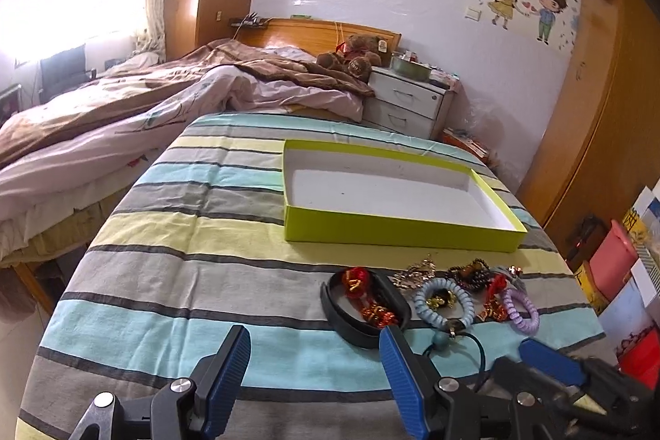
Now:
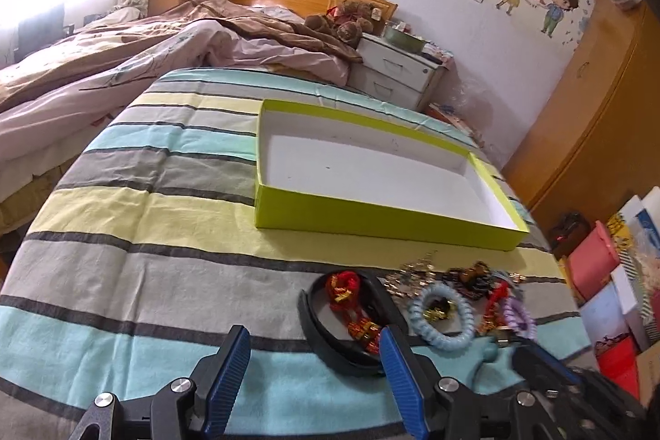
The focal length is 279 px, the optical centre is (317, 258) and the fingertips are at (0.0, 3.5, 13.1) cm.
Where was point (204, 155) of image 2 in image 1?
[239, 187]
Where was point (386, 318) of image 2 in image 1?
[393, 304]
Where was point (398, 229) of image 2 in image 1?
[406, 237]
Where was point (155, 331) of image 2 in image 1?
[207, 315]
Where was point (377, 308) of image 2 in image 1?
[385, 297]
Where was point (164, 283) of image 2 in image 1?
[213, 281]
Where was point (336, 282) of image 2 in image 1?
[349, 275]
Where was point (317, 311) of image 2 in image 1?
[336, 299]
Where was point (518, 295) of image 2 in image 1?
[520, 287]
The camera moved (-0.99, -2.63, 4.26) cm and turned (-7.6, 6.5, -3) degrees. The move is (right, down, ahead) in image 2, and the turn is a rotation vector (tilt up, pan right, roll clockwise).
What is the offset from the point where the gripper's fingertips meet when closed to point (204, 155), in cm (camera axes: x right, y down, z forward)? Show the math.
Same point in image 1: (239, 187)
Lens distortion: too large to triangulate
Depth ≈ 21.1 cm
Right of the camera ≈ -9.6 cm
Down from the camera ≈ -8.7 cm
Offset = (right, down, depth) - fingertips = (-9.6, -8.7, 21.1) - (0.0, 3.5, 13.1) = (-9.6, -12.2, 8.0) cm
Between the fingers? no
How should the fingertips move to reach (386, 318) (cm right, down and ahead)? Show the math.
Same point in image 1: (393, 304)
Lens distortion: small
Corrected for the turn = (393, 304) rotated by (7.6, -6.5, 3) degrees = (358, 269)
Parallax in y = 269 - 318 = -49 px
Pixels from centre = 269 - 258 = 11 px
Depth = (focal length · move down - pixels from centre · move ahead) / parallax = (279 · (-2.63) - 11 · 4.26) / (-49) = (-733.77 - 46.86) / (-49) = -780.63 / (-49) = 15.9 cm
Right of the camera ≈ 4.1 cm
Down from the camera ≈ 3.6 cm
Offset = (right, down, depth) - fingertips = (4.1, 3.6, 15.9) - (0.0, 3.5, 13.1) = (4.1, 0.1, 2.8) cm
Between the fingers? no
